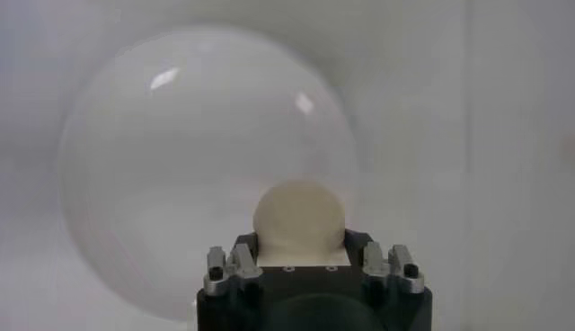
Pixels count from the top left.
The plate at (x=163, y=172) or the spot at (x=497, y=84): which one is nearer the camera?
the plate at (x=163, y=172)
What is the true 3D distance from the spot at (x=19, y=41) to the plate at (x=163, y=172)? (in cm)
about 17.6 centimeters
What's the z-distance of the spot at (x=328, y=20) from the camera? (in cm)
about 37.3 centimeters
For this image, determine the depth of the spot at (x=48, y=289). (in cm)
about 29.0 centimeters
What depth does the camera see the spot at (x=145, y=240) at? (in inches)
about 12.3 inches
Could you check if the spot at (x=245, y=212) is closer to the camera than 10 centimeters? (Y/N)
N
